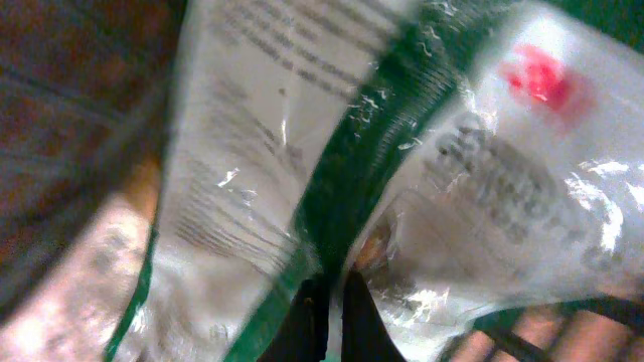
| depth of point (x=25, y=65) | 0.127 meters |
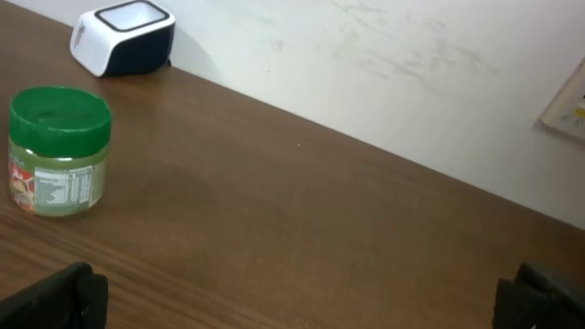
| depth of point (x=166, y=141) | 0.435 meters |
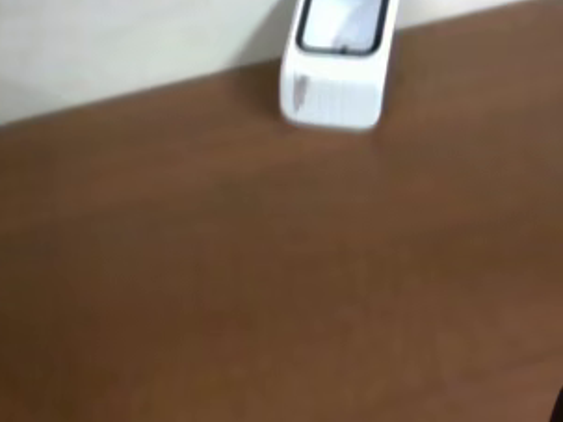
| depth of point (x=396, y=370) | 0.409 meters |
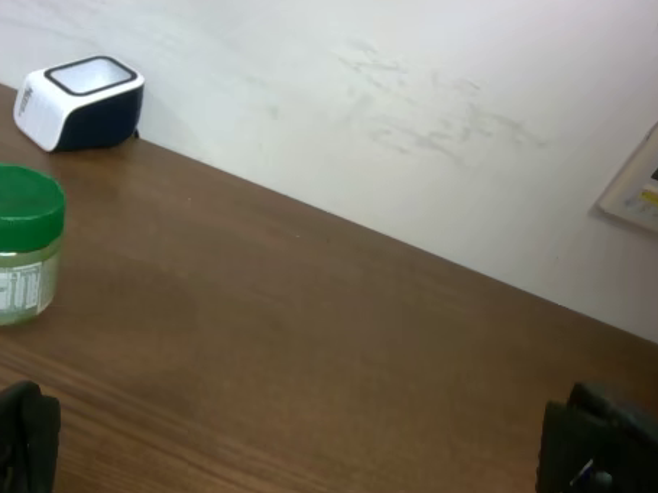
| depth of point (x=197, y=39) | 0.551 meters |
